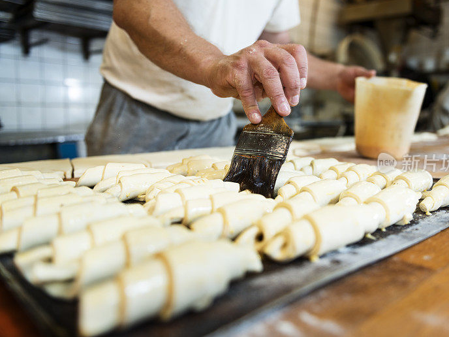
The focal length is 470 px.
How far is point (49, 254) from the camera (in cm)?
39.9
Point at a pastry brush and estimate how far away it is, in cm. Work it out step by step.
Position in the image: (260, 154)
Edges: (245, 189), (277, 113)
Size in the image = sqrt((277 - 245)^2 + (189 - 113)^2) = 82 px
Actual size: about 10.0 cm
Distance = focal length * actual size / size in the image = 470 * 10.0 / 82 = 57.3 cm
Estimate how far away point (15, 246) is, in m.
0.420
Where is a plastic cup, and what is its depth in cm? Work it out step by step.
Position in the image: (386, 115)
Edges: (374, 157), (396, 78)
Size in the image = sqrt((396 - 374)^2 + (157 - 78)^2) = 82 px
Actual size: about 14.5 cm
Distance = focal length * actual size / size in the image = 470 * 14.5 / 82 = 83.1 cm
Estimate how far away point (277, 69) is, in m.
0.573
